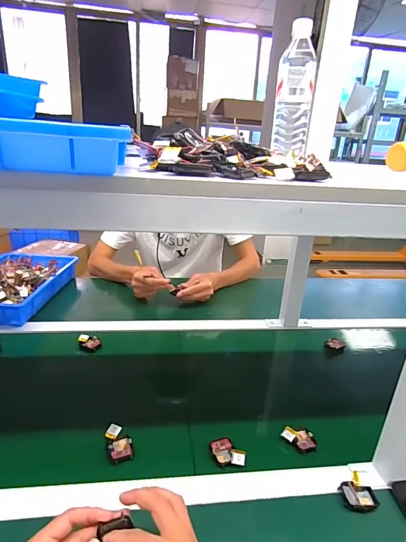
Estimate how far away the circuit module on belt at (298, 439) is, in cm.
57.5
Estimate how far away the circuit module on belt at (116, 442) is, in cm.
54.1
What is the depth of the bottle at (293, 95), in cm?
60.3
